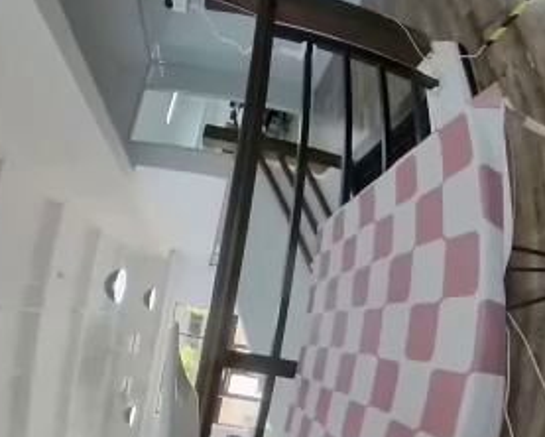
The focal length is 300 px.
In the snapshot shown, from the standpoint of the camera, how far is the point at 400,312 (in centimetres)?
47.4

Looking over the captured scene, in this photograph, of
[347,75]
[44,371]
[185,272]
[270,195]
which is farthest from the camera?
[185,272]

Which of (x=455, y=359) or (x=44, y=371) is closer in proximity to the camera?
(x=455, y=359)

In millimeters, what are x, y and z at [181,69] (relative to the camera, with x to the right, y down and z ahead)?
(-1208, -2235, 4264)

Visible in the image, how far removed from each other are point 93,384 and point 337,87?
651.0 centimetres

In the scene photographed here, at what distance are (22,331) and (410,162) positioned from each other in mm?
4824

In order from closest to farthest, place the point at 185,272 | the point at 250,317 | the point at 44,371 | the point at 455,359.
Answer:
the point at 455,359, the point at 250,317, the point at 44,371, the point at 185,272

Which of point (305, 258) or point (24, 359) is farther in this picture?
point (24, 359)

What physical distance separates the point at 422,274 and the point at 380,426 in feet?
0.806

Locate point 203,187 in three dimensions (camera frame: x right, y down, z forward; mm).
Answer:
(-876, -416, 3899)

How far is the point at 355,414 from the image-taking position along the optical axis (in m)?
0.480

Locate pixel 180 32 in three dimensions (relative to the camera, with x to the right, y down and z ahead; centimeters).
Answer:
(-105.8, -249.3, 371.1)

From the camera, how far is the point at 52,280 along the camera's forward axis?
366.2 centimetres

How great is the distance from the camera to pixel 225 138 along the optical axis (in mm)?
2626

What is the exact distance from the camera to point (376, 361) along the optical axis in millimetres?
484

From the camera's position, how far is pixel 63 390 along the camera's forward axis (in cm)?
377.2

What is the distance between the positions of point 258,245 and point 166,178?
188.3cm

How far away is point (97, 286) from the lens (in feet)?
15.951

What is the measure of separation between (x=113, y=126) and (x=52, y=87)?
844 mm

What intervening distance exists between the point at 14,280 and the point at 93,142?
7.399 ft

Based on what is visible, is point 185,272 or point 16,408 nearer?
point 16,408

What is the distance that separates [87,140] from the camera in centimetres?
251.2

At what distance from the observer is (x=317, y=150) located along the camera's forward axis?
2.811 m
